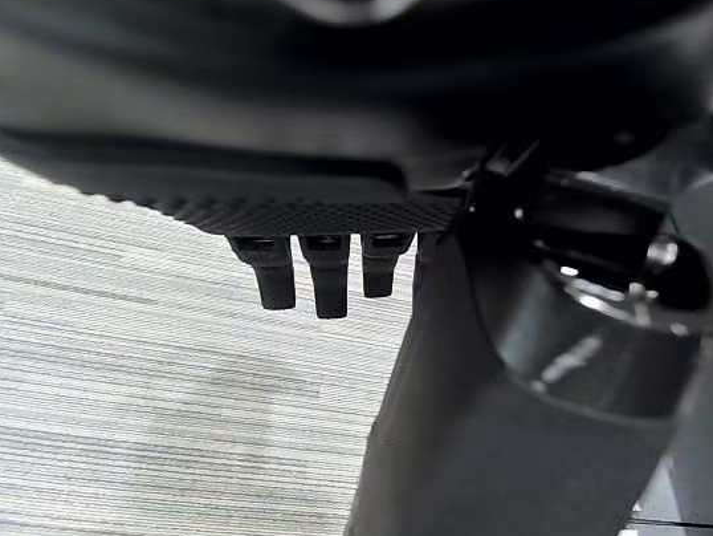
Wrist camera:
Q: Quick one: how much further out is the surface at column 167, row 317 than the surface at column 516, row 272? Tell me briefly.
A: About 0.497 meters.
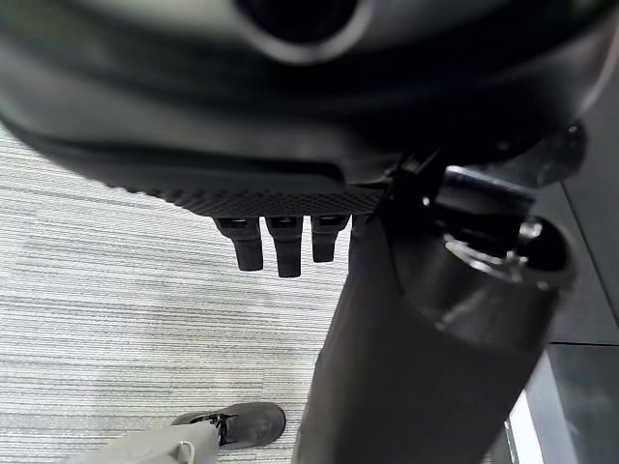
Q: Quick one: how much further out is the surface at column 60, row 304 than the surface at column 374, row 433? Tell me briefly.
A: About 0.405 meters.
